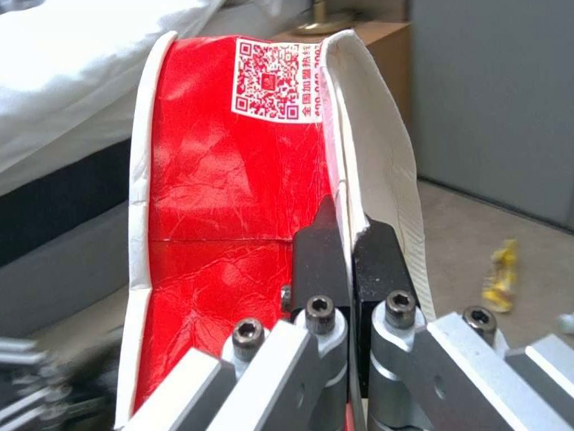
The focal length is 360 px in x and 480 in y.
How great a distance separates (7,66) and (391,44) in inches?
39.98

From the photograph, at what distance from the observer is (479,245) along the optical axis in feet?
3.547

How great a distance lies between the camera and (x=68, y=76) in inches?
33.50

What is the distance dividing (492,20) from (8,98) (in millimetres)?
1217

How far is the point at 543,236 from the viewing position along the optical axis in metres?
1.059

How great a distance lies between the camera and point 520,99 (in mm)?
1016

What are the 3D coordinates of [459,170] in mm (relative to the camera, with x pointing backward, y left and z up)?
(-1266, -625, 121)

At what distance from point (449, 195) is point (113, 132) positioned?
110.0 cm

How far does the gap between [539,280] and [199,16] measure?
3.568 feet

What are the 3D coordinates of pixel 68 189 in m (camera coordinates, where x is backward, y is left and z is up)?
(-0.922, 0.545, 0.049)

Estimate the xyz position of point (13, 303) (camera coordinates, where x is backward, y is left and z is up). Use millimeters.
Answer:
(-886, 651, -157)

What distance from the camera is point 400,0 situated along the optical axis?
1.151 meters

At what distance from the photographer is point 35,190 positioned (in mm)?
880

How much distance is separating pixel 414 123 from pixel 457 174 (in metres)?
0.209

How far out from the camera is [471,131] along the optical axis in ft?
3.866

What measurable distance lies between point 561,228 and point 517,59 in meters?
0.427

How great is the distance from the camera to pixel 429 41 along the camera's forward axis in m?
1.143

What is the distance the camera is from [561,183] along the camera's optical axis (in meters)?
1.036
